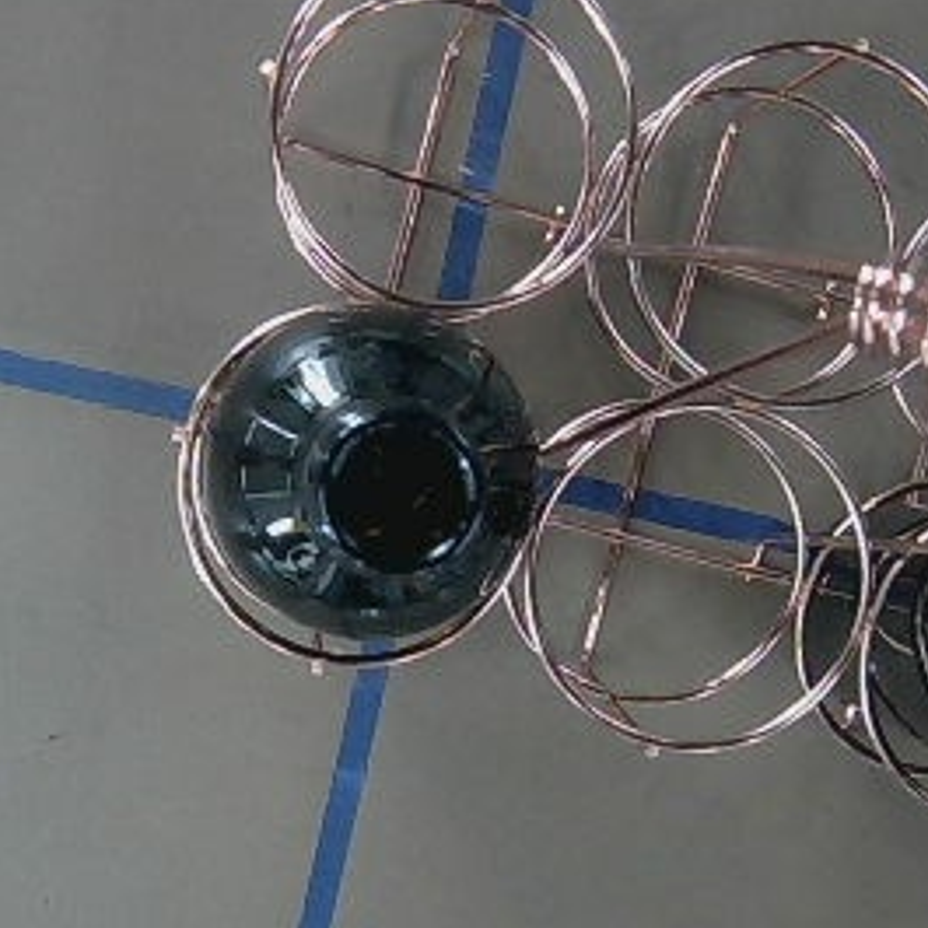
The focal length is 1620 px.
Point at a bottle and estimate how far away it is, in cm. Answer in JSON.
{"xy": [365, 488], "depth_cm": 24.6}
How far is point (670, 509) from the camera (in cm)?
50.8
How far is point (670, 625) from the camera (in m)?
0.51
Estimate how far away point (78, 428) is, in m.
0.49
